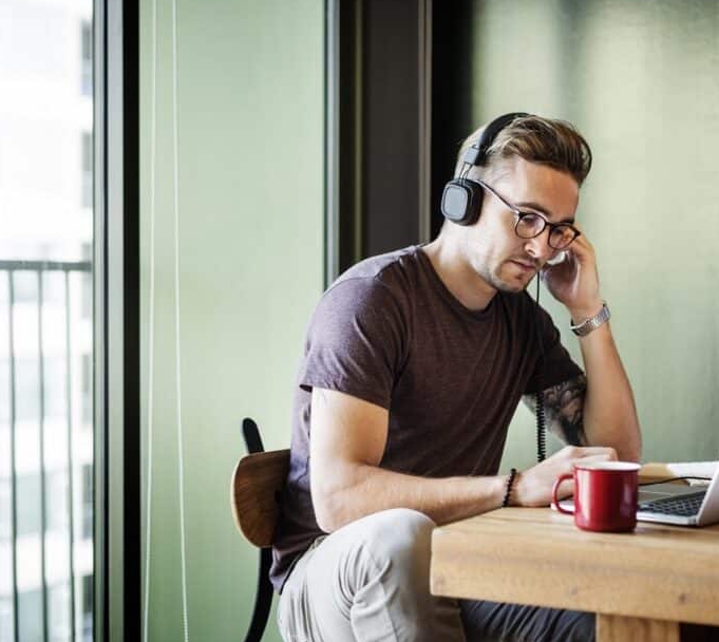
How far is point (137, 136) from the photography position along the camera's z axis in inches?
79.8

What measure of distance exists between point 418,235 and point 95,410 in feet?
4.05

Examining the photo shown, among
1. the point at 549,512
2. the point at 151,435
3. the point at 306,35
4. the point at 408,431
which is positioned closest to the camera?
the point at 549,512

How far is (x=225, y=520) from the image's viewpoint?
7.96 feet

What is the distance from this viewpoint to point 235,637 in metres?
2.49

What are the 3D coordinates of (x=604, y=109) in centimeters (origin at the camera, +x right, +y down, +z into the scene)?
(68, -59, 292)

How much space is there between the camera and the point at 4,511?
6.34 feet

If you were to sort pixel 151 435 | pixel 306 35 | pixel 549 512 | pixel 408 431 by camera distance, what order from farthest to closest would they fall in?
1. pixel 306 35
2. pixel 151 435
3. pixel 408 431
4. pixel 549 512

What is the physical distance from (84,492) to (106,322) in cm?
34

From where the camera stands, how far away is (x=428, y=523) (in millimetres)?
1407

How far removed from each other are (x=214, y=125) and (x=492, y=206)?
32.4 inches

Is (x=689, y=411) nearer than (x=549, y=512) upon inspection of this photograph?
No

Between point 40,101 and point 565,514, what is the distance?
123 centimetres

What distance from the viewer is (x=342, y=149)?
2844 millimetres

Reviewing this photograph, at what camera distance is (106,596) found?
6.76 ft

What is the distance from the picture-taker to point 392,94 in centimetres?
293

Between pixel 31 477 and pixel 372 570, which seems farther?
pixel 31 477

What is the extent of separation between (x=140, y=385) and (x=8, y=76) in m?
0.63

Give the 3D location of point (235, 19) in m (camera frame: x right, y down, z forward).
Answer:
(-0.29, -0.71, 2.47)

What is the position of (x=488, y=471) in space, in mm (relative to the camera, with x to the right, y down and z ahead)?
(236, 276, 1941)

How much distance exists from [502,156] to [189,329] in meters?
0.81

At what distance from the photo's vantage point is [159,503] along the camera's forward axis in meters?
2.19

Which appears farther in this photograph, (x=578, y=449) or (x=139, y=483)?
(x=139, y=483)
